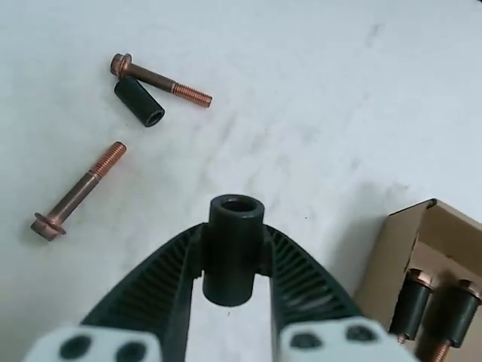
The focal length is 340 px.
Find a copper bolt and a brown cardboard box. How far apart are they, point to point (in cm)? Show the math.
Copper bolt: at (123, 67), depth ≈ 24.1 cm
Brown cardboard box: at (427, 237), depth ≈ 24.5 cm
Difference across the image ≈ 24.8 cm
Depth difference = 24.5 - 24.1 = 0.4 cm
Straight-line distance = sqrt(difference across the image^2 + depth difference^2) = sqrt(24.8^2 + 0.4^2) = 24.8 cm
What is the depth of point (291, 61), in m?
0.29
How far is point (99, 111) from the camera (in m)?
0.24
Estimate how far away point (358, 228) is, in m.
0.25
